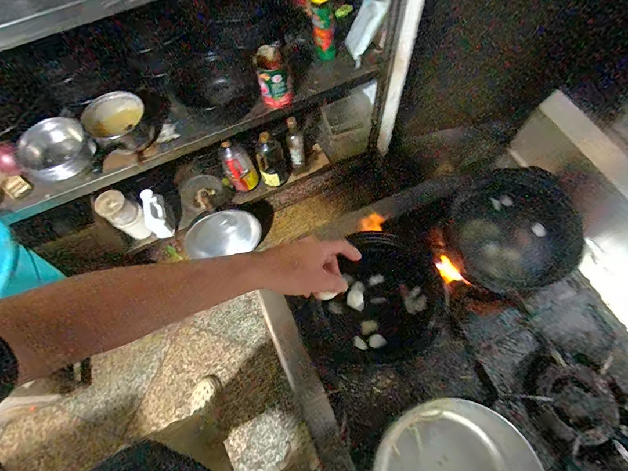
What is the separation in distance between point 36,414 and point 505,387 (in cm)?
165.9

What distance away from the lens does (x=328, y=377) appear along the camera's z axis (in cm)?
60.6

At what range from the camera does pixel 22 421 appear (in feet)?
4.26

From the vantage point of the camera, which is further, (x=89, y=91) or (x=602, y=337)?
(x=89, y=91)

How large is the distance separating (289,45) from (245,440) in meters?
1.40

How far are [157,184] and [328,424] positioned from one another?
107.0 cm

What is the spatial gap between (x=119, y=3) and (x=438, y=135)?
1.08 meters

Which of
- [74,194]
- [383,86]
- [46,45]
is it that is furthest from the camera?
[383,86]

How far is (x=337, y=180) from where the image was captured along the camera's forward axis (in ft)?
5.10

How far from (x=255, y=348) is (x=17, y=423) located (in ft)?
3.10

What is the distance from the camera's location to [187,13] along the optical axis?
0.93 meters

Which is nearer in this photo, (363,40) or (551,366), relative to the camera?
(551,366)

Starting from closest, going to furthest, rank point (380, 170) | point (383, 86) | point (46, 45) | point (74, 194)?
point (46, 45)
point (74, 194)
point (383, 86)
point (380, 170)

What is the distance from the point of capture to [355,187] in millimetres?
1540

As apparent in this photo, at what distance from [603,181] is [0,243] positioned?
1552 millimetres

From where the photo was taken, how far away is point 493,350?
60.8cm

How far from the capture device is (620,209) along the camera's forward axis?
2.124ft

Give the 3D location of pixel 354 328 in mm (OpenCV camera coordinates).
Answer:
(75, 170, 613)

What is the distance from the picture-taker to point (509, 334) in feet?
2.03

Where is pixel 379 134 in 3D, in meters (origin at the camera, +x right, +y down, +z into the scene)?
(0.273, -0.421, 1.396)

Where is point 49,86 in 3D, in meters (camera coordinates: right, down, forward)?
(-0.794, -0.447, 1.003)

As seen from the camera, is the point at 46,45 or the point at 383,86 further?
the point at 383,86

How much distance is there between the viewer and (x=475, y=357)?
1.983 ft
